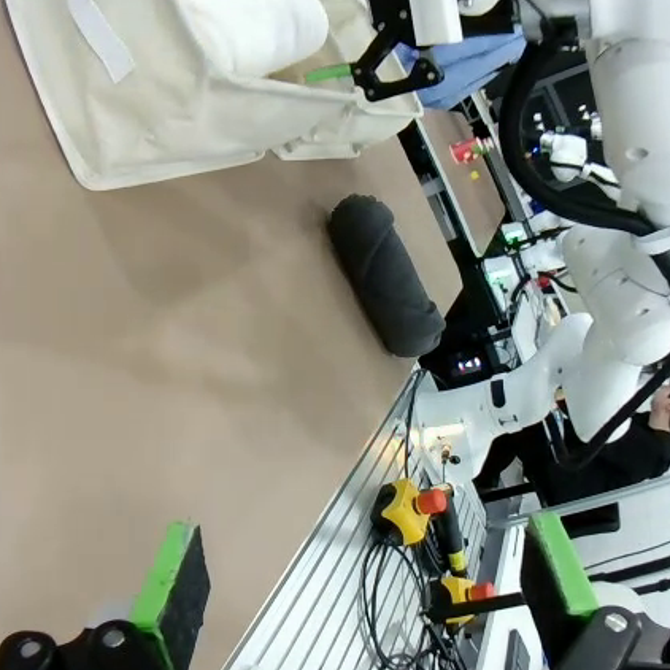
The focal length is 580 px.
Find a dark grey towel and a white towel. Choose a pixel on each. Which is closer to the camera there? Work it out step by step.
Dark grey towel: at (408, 323), depth ≈ 69.2 cm
White towel: at (256, 29), depth ≈ 36.5 cm
Comparison: 36.5 < 69.2
Closer: white towel
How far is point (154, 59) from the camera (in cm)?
31.0
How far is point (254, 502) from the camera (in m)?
0.43
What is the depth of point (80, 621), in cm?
26.8
